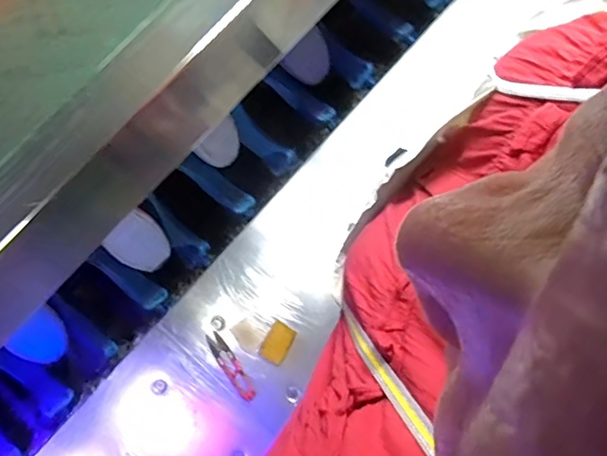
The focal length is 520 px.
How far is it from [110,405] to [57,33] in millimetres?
530

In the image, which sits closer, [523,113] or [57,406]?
[523,113]

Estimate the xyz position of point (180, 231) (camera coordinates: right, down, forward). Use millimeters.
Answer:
(-187, 5, 800)

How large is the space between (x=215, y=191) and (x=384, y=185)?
47.7 cm

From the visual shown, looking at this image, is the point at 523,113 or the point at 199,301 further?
the point at 199,301

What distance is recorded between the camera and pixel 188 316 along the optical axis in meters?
0.73

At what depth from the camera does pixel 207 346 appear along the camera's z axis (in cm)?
71.8

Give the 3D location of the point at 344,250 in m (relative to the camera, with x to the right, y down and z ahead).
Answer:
(0.030, 0.017, 0.383)

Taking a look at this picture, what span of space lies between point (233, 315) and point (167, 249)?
0.15 m

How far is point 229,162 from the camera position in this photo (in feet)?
2.68

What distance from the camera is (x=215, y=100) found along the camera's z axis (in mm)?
683

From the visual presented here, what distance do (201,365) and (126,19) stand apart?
0.49 meters

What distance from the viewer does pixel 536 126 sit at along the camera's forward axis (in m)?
0.27

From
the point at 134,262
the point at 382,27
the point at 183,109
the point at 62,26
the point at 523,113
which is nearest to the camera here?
the point at 523,113

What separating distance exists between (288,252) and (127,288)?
25.2 cm

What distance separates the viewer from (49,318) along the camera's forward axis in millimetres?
764

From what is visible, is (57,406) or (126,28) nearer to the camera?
(126,28)

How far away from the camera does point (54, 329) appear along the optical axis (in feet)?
2.50

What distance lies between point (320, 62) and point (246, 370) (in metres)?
0.49

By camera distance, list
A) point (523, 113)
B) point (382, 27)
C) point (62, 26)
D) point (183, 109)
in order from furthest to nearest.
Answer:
1. point (382, 27)
2. point (183, 109)
3. point (62, 26)
4. point (523, 113)

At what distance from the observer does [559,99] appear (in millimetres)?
271

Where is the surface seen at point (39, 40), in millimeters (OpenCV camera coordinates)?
(-172, -122, 342)

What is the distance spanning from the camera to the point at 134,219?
2.539ft
